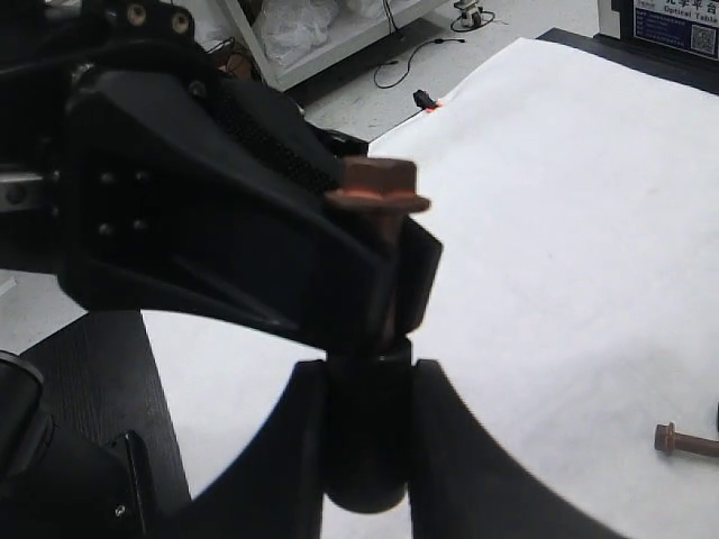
- Is the spot at 601,304 nearer the camera than the bolt @ 378,193, or is it the reverse? Answer in a sentence.
- The bolt @ 378,193 is closest.
- From where this photo was taken, how far away is the black sleeve @ 364,439, in centimeters? Tell me briefly.
- 10.4 cm or so.
- the depth at the spot at 378,243, in centimeters? Answer in a sentence.
- It's about 9.8 cm away.
- Calculate the distance from the black sleeve @ 364,439 to the bolt @ 378,193. [centimeters] Tell me briefly.
- About 4.7 cm apart.
- What's the distance from my viewpoint to the spot at 88,436, in centimeters? Tell me briefly.
- 45.7 cm.
- The spot at 430,350 vs the spot at 494,160: is the first one nearer the camera?
- yes
